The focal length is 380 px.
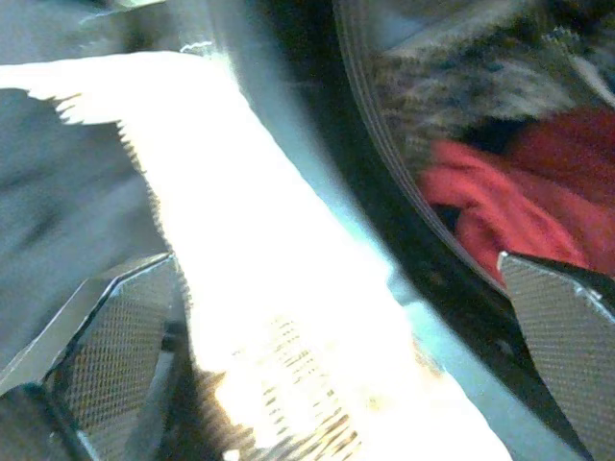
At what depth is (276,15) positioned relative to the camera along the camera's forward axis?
0.174 m

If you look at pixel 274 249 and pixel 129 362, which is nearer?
pixel 129 362

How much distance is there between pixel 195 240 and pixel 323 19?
131mm

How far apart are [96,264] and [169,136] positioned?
0.269 feet

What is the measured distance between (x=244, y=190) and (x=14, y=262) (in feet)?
0.420

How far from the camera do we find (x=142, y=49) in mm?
204

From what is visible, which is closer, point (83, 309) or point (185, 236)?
point (83, 309)

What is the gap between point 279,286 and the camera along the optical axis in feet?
0.610

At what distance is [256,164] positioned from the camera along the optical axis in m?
0.196

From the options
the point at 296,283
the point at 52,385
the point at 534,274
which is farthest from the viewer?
the point at 296,283

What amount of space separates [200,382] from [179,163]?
11.4cm

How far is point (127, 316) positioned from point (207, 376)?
114 millimetres

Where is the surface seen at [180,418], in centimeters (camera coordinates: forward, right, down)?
(18.3, -6.2, 9.3)

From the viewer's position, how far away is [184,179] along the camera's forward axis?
0.200 metres

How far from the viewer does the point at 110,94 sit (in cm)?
20.3

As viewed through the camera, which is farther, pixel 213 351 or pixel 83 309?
pixel 213 351

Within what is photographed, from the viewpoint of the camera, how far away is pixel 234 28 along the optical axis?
171 mm

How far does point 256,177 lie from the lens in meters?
0.195

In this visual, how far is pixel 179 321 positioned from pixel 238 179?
82 millimetres

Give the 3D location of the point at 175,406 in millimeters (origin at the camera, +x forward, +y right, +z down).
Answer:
(185, -65, 88)

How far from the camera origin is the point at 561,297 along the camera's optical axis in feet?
0.255

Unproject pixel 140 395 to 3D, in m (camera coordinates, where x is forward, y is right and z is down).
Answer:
(0.092, -0.041, 0.041)

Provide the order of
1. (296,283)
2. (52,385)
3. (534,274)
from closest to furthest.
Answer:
(52,385) < (534,274) < (296,283)
